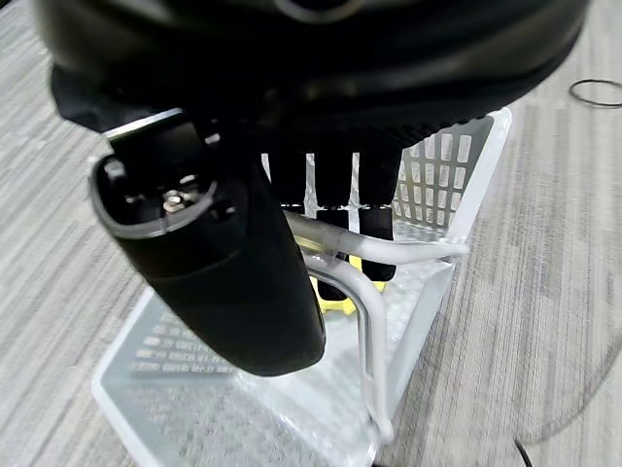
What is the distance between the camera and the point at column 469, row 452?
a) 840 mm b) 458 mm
b
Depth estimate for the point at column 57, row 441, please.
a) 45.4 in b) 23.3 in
b
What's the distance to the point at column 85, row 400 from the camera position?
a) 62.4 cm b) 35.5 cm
a
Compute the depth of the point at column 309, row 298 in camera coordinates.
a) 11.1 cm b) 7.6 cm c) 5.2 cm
b
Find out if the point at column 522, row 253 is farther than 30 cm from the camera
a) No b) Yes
b
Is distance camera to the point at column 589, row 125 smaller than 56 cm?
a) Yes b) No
b
